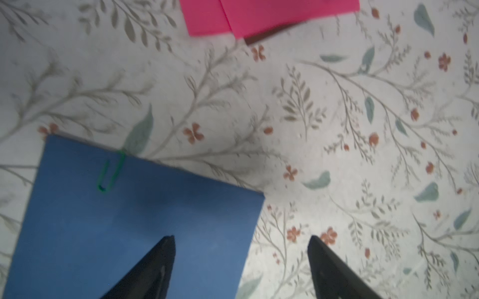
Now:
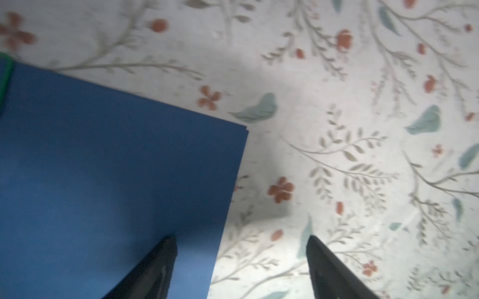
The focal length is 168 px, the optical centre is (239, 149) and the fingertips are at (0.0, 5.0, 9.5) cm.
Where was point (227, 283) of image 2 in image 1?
out of view
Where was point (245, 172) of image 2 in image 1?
[306, 222]
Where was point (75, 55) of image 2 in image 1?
[222, 146]
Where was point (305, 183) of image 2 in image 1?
[345, 232]
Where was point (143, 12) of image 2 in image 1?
[261, 123]
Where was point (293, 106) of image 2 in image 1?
[340, 179]
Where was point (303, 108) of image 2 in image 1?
[346, 181]
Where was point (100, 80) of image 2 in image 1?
[232, 161]
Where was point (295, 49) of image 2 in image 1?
[343, 144]
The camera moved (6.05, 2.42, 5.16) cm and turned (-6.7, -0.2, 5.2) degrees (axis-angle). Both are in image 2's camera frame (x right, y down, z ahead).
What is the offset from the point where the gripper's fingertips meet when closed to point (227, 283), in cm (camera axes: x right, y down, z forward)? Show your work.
Match in image 1: out of view, so can't triangulate
Estimated depth ≈ 10.9 cm
Right of the camera ≈ -0.7 cm
Down from the camera ≈ 8.2 cm
From the fingertips = (right, down, depth) − fingertips = (-0.7, 8.2, 10.9) − (0.0, 5.0, 9.5) = (-0.7, 3.2, 1.4) cm
Between the fingers? no
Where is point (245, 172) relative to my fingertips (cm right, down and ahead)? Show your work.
Match in image 1: (306, 222)
Lens distortion: small
Corrected for the turn = (306, 222) rotated by (6.7, 0.2, -5.2) degrees = (309, 194)
Disparity in x = 309 − 245 = 64 px
Pixels from centre = 309 − 239 = 70 px
Depth = (focal length × move right − pixels from centre × move ahead) ÷ disparity = (168 × 6.05 − 70 × 5.16) ÷ 64 = (1016.4 − 361.2) ÷ 64 = 655.2 ÷ 64 = 10.2 cm
Right of the camera = (x − centre x) × depth ÷ focal length = (245 − 239) × 10.2 ÷ 168 = 0.4 cm
Down from the camera = (y − centre y) × depth ÷ focal length = (172 − 149) × 10.2 ÷ 168 = 1.4 cm
From the fingertips = (right, down, depth) − fingertips = (0.4, 1.4, 10.2) − (0.0, 5.0, 9.5) = (0.4, -3.6, 0.7) cm
Between the fingers? no
